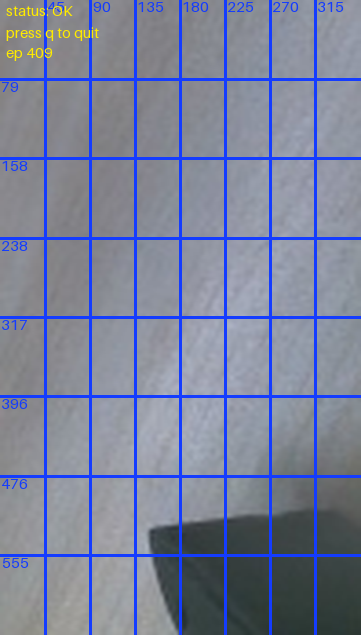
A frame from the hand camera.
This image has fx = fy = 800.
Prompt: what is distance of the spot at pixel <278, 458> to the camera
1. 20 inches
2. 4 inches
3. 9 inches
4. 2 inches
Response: 2

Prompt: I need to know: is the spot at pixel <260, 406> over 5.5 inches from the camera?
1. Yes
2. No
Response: 2

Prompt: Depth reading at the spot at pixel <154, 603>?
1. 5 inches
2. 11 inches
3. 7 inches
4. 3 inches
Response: 1

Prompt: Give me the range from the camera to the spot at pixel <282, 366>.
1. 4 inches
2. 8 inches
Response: 1

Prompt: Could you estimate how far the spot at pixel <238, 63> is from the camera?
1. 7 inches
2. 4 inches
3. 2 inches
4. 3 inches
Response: 2

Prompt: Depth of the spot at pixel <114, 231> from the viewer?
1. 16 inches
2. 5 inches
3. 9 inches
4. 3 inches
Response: 2

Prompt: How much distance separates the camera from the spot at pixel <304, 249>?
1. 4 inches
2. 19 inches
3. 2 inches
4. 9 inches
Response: 1

